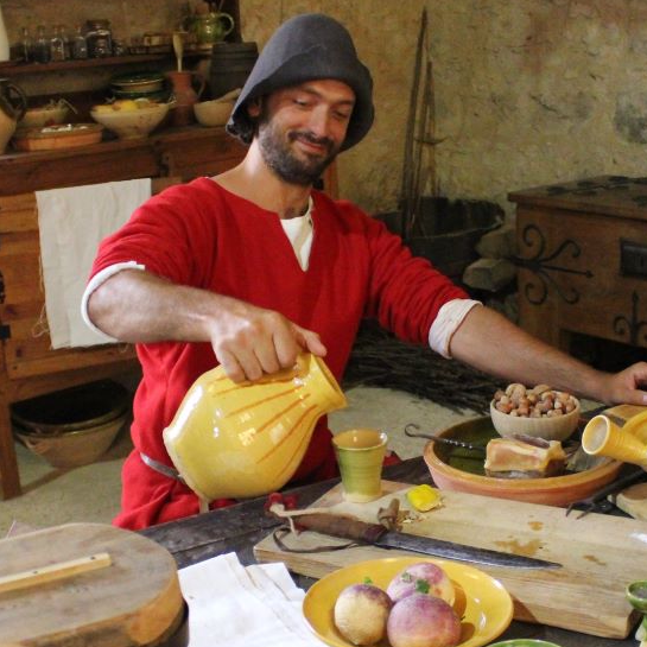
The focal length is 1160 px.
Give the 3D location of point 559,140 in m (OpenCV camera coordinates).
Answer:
(0.97, -0.75, 4.86)

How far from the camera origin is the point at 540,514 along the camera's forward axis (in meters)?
1.65

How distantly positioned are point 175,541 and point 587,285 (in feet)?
8.92

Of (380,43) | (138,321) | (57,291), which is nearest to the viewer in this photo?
(138,321)

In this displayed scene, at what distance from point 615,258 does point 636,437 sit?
7.35ft

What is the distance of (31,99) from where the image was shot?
4216 millimetres

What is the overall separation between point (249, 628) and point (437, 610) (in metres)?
0.25

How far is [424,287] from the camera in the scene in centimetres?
237

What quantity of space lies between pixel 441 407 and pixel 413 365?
326 mm

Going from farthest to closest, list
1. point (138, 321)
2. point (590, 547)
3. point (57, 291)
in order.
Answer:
point (57, 291), point (138, 321), point (590, 547)

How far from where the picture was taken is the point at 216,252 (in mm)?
2232

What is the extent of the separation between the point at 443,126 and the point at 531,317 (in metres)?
1.33

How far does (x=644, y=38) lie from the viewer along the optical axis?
4.45 meters

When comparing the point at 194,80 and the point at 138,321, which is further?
the point at 194,80

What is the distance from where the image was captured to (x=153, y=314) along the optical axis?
191 cm

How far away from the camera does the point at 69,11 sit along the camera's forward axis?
14.3ft

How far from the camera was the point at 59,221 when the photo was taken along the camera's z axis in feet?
12.5

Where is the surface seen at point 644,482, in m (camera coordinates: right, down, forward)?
(0.50, 0.25, 1.80)

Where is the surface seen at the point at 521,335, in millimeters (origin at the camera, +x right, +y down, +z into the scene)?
(382, 23, 2252)

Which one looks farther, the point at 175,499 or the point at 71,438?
the point at 71,438

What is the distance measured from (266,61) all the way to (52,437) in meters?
2.22

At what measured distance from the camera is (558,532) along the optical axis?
1597 mm

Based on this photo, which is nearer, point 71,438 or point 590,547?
point 590,547
